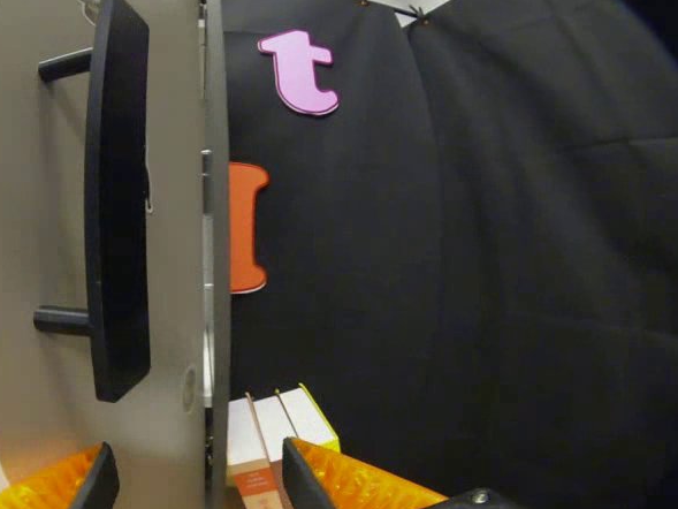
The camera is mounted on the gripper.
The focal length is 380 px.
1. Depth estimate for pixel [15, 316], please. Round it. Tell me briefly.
Roughly 9 cm from the viewpoint.
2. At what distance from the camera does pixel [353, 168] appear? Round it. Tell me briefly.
Roughly 96 cm.
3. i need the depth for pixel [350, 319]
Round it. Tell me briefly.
Maybe 95 cm.
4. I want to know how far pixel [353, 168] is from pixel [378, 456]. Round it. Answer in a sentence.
That's roughly 95 cm.
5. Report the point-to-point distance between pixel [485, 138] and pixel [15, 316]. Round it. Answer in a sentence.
I'd say 111 cm.
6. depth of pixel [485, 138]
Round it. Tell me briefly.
Approximately 96 cm.
